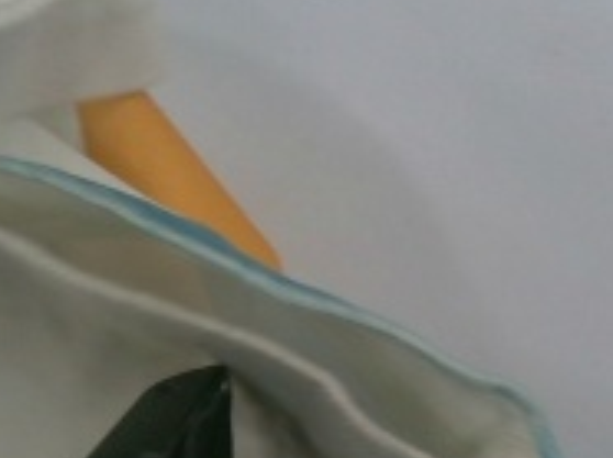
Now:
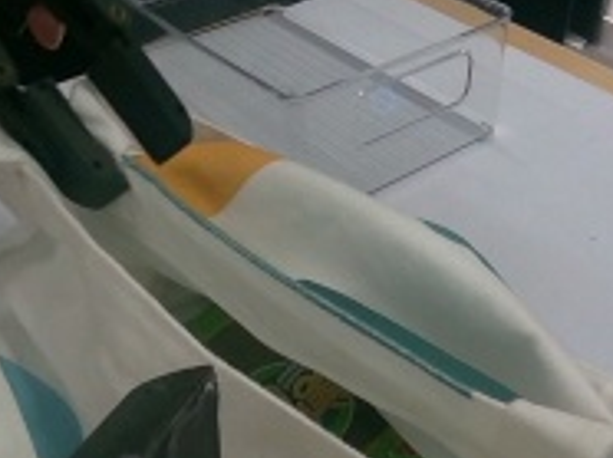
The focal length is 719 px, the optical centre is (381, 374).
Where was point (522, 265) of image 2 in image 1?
[179, 23]
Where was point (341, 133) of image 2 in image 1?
out of view
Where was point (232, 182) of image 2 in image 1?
out of view
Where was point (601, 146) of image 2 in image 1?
out of view
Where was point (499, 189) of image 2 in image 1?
out of view
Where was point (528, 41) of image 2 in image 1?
out of view
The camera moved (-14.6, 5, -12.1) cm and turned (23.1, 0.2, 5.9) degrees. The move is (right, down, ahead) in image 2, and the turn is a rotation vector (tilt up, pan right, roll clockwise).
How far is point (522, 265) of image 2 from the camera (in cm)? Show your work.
In image 1: (179, 23)
Lens distortion: small
Without the rotation = (179, 23) rotated by (-23.1, -0.2, -5.9) degrees = (178, 357)
Disparity in x = 178 - 522 = -344 px
Pixels from centre = 178 - 381 = -203 px
Depth = (focal length * move right - pixels from centre * move ahead) / disparity = (719 * (-14.6) - (-203) * (-12.1)) / (-344) = (-10497.4 - 2456.3) / (-344) = -12953.7 / (-344) = 37.7 cm
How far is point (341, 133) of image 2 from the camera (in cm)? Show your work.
In image 1: out of view, so can't triangulate
Depth ≈ 36.9 cm
